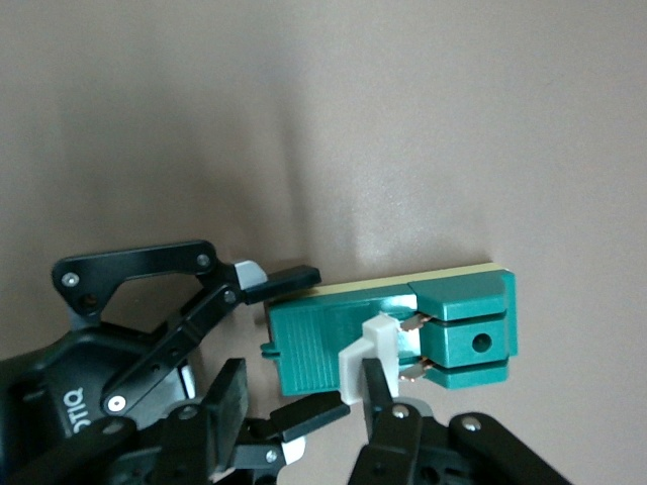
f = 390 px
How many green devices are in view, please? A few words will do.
Just one
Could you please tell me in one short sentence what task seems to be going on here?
Black robotic grippers seem to be holding or handling a small part.
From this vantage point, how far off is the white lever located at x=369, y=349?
Roughly 6.4 in.
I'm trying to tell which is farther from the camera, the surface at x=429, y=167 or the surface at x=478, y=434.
The surface at x=429, y=167.
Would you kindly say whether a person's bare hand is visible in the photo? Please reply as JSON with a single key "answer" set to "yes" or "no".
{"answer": "no"}
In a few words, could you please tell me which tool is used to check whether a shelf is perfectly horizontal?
A spirit level
